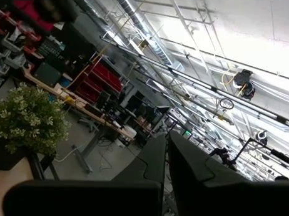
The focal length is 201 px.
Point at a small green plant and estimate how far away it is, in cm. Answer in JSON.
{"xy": [28, 118], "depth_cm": 44.2}
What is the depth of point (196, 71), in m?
5.061
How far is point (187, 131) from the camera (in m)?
4.993
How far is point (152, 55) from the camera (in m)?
5.144
